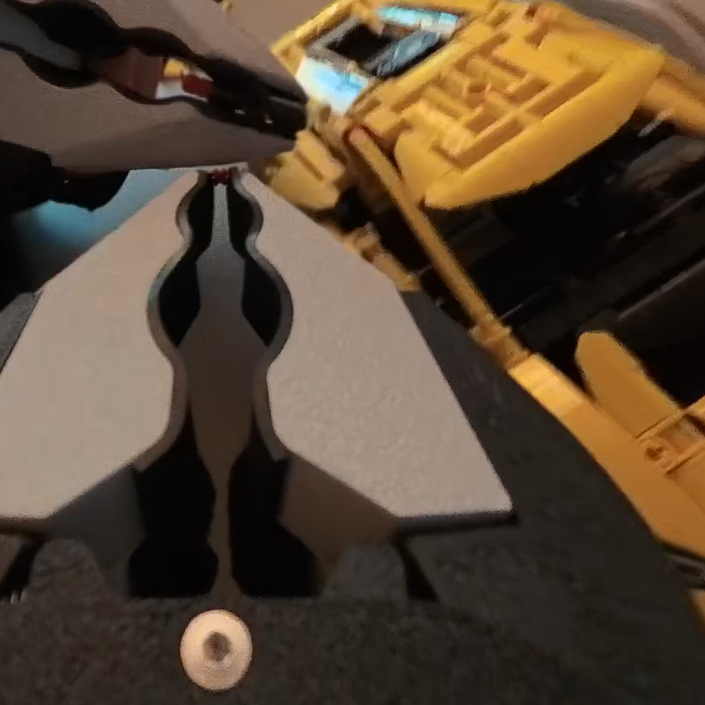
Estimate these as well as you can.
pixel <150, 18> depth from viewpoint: 0.127 m.
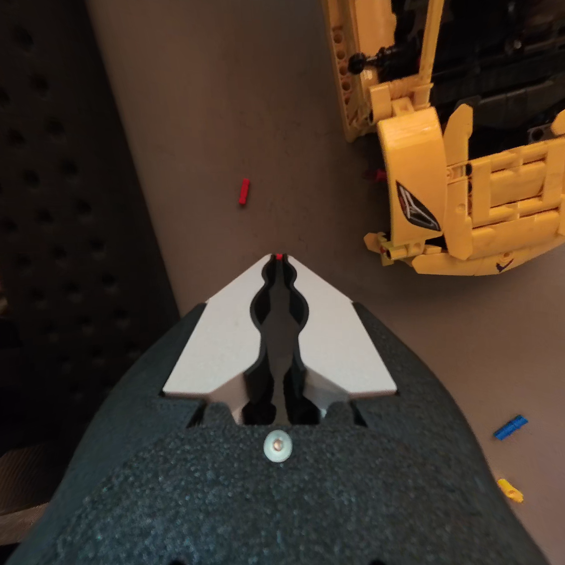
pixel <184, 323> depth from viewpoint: 0.086 m.
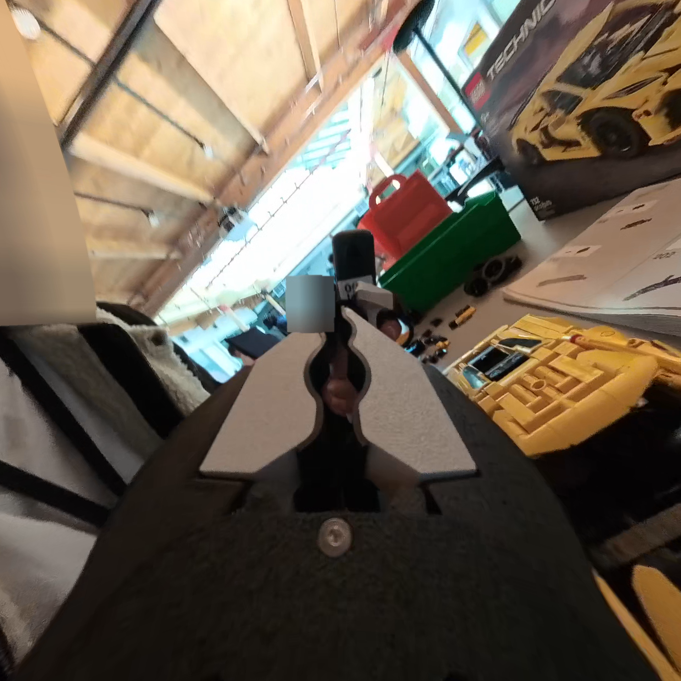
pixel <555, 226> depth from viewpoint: 0.456 m.
